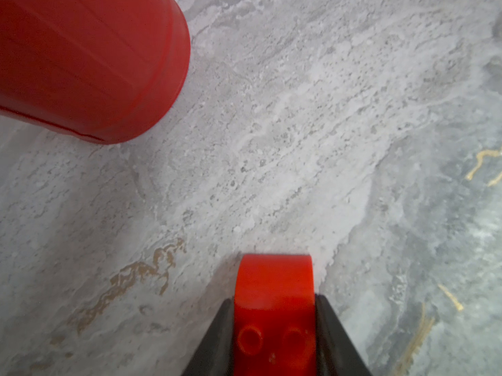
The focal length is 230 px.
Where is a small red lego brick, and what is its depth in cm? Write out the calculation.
Pixel: (274, 331)
Edge pixels: (234, 315), (315, 315)
Size in pixels = 315 - 234 = 81 px
Physical size ≈ 2.9 cm
Distance = focal length * physical size / size in pixels = 230 * 2.9 / 81 = 8.2 cm
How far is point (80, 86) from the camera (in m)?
0.08
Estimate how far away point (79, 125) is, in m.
0.10
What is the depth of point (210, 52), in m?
0.12
